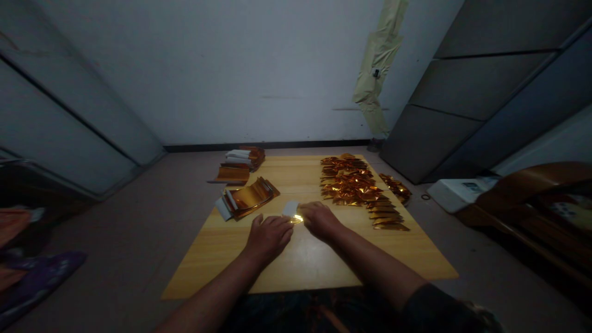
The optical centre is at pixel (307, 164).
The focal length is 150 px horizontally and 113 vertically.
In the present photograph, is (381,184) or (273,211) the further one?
(381,184)

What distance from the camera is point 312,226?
370 millimetres

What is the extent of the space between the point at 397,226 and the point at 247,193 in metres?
0.463

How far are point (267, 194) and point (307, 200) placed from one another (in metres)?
0.132

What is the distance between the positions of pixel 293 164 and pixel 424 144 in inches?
43.44

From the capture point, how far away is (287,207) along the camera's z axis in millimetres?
454

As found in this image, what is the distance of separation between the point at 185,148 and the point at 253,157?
159.1 centimetres

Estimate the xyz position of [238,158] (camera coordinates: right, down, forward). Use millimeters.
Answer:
(-273, -32, 574)

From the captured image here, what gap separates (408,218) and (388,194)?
0.109 meters

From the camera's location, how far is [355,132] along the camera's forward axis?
181.2cm

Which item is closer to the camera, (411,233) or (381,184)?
(411,233)

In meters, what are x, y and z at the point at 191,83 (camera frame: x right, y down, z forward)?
(-0.992, -0.928, 1.250)

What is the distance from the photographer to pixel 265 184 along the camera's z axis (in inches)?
19.52

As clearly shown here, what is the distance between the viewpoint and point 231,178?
571mm

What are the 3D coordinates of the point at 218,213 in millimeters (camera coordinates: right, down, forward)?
(-266, 196, 437)

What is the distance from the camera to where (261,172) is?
2.020ft

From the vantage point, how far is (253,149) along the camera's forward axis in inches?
24.80

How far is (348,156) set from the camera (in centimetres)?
71.6

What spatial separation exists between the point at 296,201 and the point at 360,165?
35.6cm

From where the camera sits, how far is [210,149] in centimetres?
180.1
